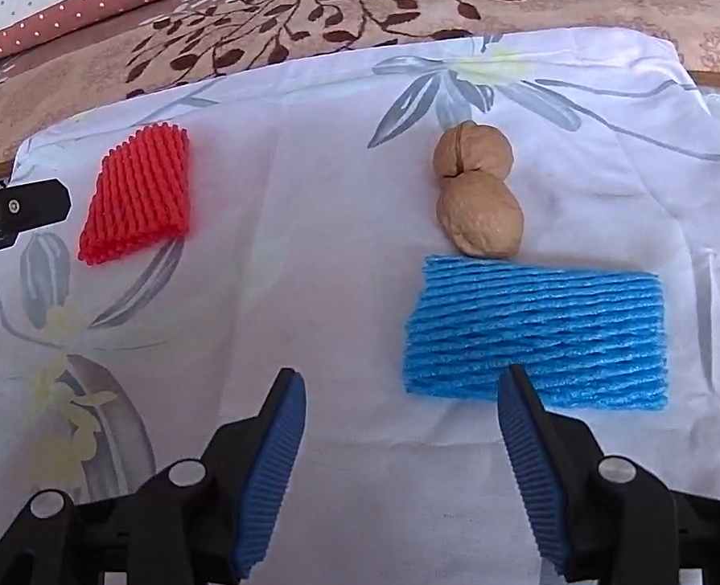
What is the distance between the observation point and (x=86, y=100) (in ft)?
1.211

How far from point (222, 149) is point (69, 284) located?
11.7 cm

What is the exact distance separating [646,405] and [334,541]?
0.344 feet

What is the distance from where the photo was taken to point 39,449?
6.78 inches

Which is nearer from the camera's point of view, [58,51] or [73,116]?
[73,116]

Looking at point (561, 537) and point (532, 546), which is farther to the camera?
point (532, 546)

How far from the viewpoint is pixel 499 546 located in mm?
127

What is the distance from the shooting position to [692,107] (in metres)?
0.227

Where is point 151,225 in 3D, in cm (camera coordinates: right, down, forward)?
(-10.3, -3.1, 22.7)

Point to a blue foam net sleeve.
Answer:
[534, 341]

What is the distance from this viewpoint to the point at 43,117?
1.235ft

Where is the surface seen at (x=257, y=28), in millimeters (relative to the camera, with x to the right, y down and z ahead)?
(-90, -218, 366)

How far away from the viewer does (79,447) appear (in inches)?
6.73

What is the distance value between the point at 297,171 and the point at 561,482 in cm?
21.0

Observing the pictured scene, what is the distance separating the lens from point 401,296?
0.625 feet

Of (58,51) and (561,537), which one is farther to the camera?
(58,51)

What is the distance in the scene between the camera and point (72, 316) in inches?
8.60

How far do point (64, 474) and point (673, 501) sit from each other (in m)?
0.200
